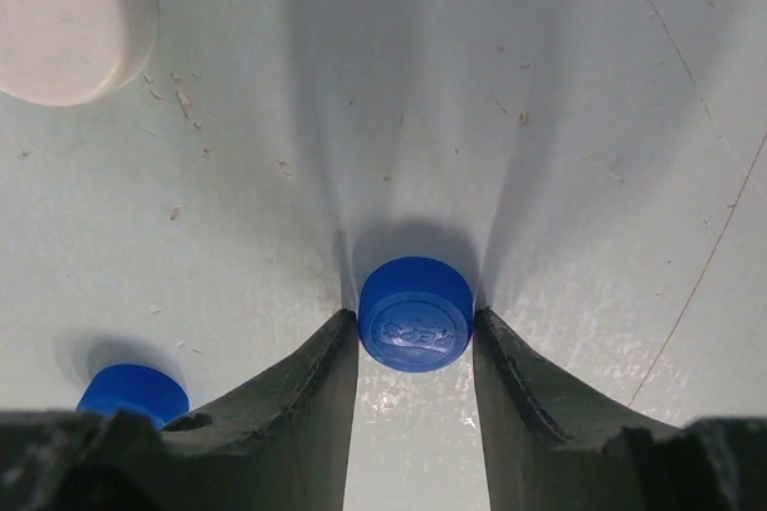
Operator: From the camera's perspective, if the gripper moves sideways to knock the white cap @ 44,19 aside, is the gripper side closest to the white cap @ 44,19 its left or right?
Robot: left
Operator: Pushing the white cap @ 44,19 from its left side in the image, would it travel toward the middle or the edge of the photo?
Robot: the middle
